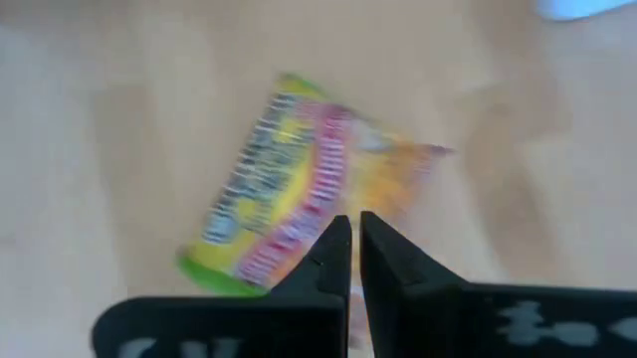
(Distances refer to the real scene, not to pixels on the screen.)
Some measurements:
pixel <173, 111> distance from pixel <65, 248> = 10.8 centimeters.
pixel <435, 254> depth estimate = 20.0 centimeters.
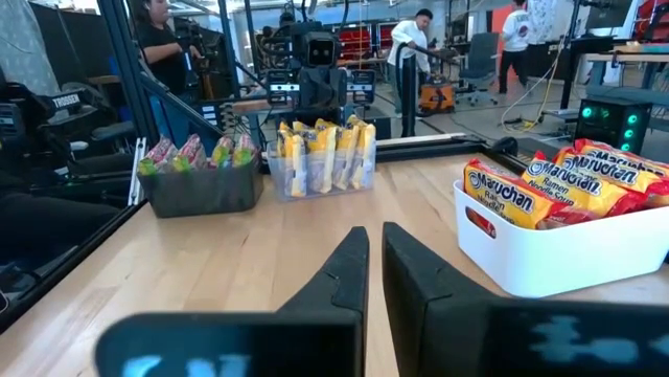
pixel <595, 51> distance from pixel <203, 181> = 404.0 centimeters.
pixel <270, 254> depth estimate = 44.0 centimeters.
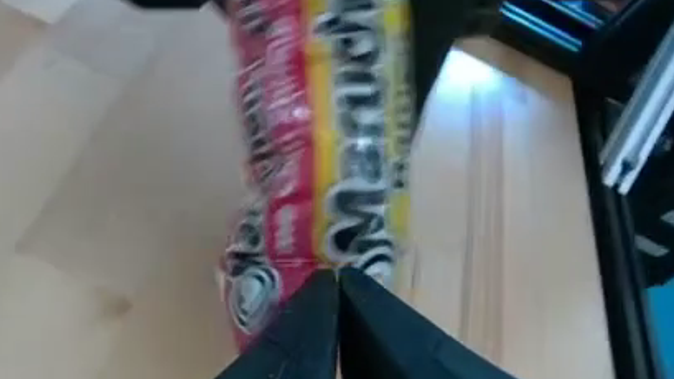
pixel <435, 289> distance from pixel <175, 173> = 13.9 centimeters.
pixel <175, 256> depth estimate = 21.8 centimeters.
